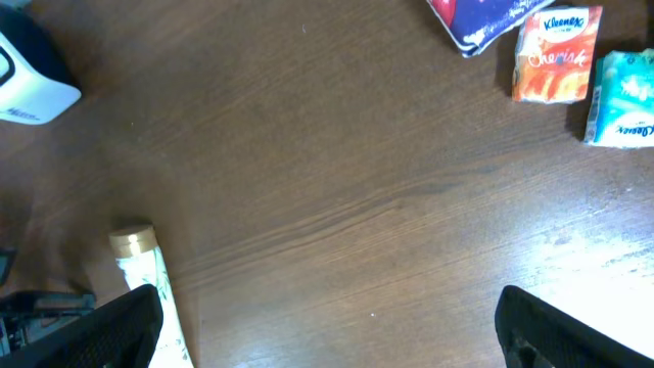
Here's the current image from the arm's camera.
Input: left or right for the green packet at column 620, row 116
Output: From what I can see, right.
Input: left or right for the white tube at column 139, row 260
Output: From what I can see, left.
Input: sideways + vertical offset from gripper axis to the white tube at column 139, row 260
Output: Go 22.0cm left and 17.3cm down.
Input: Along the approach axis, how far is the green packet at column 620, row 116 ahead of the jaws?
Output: Looks like 20.7cm.
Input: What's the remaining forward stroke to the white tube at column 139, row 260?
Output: Around 24.3cm forward.
